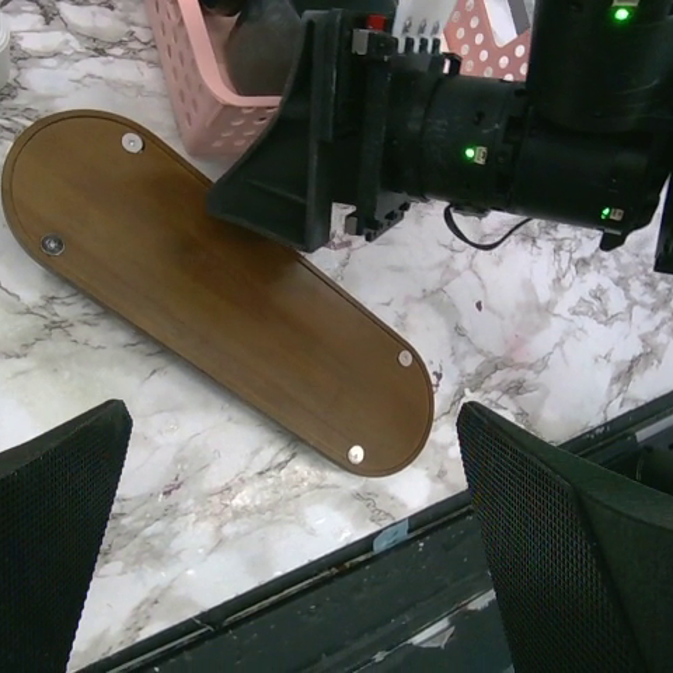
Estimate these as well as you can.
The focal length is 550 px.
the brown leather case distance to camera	11.8in
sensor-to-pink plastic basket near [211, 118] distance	12.1in
